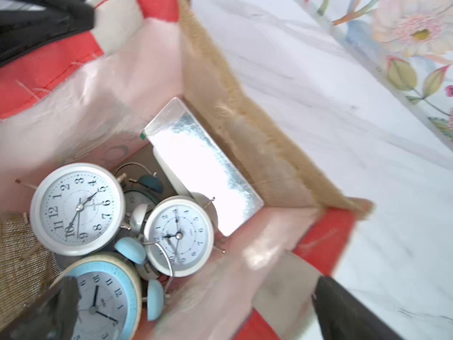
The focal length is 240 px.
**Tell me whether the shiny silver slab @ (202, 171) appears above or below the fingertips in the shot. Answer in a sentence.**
In the shot, the shiny silver slab @ (202, 171) is above the fingertips.

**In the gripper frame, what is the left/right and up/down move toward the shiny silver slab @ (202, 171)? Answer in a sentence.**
It's 0.5 centimetres right and 6.2 centimetres down in the gripper's frame.

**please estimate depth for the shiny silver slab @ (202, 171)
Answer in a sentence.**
The distance from the camera to the shiny silver slab @ (202, 171) is 29.6 centimetres.

